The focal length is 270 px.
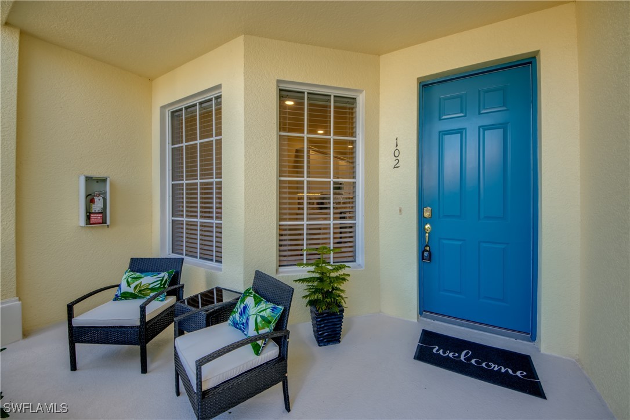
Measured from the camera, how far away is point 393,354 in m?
2.28

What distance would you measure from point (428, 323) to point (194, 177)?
3071mm

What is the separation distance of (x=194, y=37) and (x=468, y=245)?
3.32 metres

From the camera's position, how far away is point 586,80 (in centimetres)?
203

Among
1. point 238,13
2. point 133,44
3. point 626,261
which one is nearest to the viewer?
point 626,261

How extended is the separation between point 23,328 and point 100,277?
0.70m

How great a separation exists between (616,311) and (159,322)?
125 inches

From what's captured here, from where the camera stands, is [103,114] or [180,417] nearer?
[180,417]

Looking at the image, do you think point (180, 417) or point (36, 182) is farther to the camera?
point (36, 182)

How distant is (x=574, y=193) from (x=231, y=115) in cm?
306

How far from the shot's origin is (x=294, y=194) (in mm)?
2914

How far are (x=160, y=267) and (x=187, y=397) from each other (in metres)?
1.31

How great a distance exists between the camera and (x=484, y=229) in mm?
2588

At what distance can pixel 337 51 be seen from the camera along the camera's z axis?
2852 mm

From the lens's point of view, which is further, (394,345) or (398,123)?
(398,123)

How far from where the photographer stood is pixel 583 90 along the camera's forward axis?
82.2 inches

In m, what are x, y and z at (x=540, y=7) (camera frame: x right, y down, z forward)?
(1.84, -1.65, 2.23)

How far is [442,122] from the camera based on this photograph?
276 cm

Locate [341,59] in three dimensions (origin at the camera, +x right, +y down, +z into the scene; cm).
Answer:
(28, -158, 287)

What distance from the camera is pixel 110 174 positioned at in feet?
10.4

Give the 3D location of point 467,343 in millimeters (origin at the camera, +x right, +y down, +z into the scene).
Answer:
(1346, 1182, 2422)

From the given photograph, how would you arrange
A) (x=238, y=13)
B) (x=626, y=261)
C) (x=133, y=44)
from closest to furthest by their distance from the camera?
(x=626, y=261), (x=238, y=13), (x=133, y=44)

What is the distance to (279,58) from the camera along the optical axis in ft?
8.86
